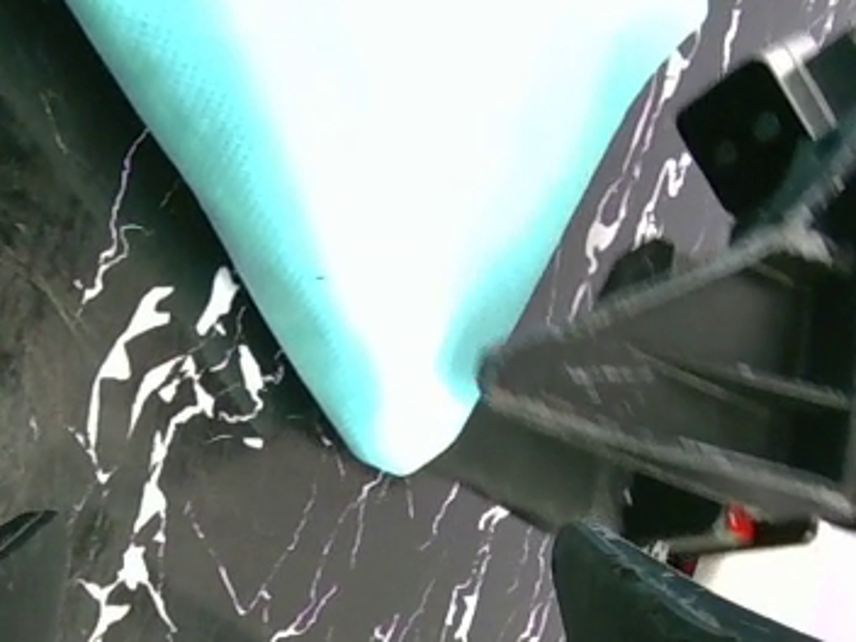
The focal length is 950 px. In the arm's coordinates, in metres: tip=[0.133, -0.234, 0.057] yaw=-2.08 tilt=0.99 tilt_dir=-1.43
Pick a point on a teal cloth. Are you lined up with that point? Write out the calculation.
Teal cloth: pixel (383, 44)
Where the gripper would land if lowered straight down: (91, 470)
Error right in the picture ≈ 0.042 m
Error up in the picture ≈ 0.077 m
Picture right, in the arm's axes = (cos(yaw), sin(yaw)) = (cos(-2.08), sin(-2.08)) = (-0.487, -0.873)
Picture up, in the arm's axes = (-sin(yaw), cos(yaw)) = (0.873, -0.487)
Move = error right × picture right + error up × picture up = 0.042 × (-0.487, -0.873) + 0.077 × (0.873, -0.487) = (0.047, -0.074) m
Target = tip + move = (0.133, -0.234) + (0.047, -0.074) = (0.180, -0.308) m
Distance to move = √(0.047² + (-0.074)²) = 0.088 m
Lined up (within 0.02 m)? 0.088 ≥ 0.02, so no
